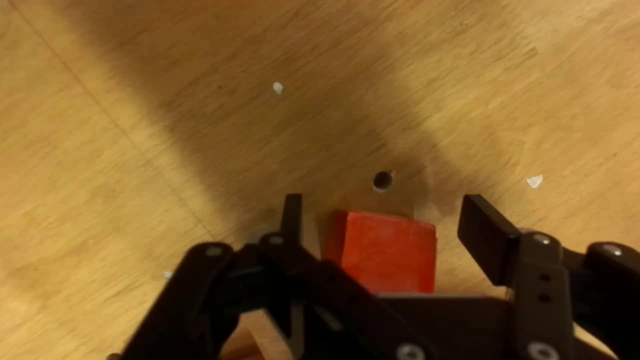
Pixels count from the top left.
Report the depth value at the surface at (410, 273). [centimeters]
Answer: 14.6 centimeters.
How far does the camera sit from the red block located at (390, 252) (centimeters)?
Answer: 14.6 centimeters.
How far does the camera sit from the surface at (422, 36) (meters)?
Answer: 0.158 meters.
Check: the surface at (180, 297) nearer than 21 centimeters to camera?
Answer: Yep.
